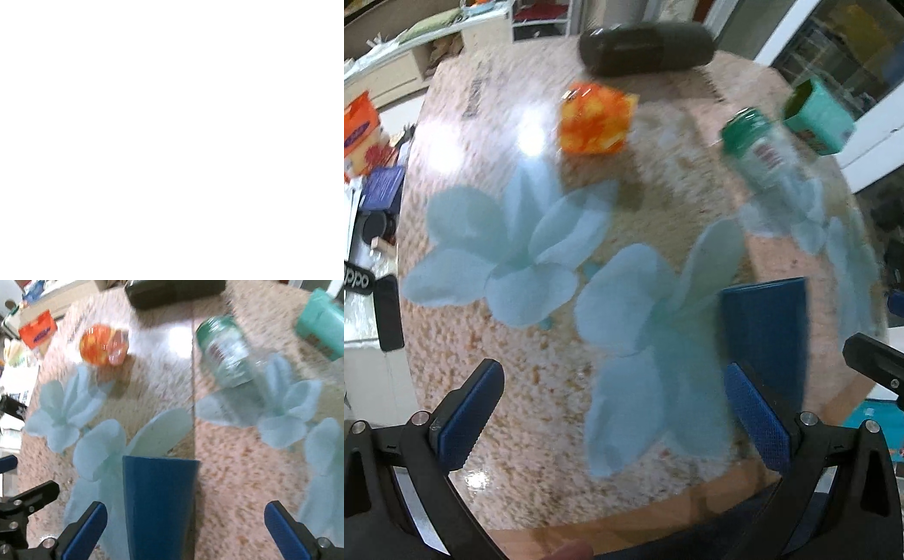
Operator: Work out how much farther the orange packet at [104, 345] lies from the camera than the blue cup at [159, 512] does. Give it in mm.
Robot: Just about 84 millimeters.
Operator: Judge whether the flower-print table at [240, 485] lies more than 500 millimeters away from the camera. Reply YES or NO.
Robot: NO
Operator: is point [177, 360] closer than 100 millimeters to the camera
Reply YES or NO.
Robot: NO
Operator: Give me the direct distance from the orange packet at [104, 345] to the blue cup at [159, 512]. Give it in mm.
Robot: Best guess: 214 millimeters.
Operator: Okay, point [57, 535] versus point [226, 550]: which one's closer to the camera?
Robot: point [226, 550]
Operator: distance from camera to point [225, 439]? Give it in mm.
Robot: 220 millimeters.
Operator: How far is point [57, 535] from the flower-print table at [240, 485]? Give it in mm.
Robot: Straight line: 282 millimeters.
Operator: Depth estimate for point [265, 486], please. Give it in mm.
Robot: Roughly 194 millimeters from the viewpoint.
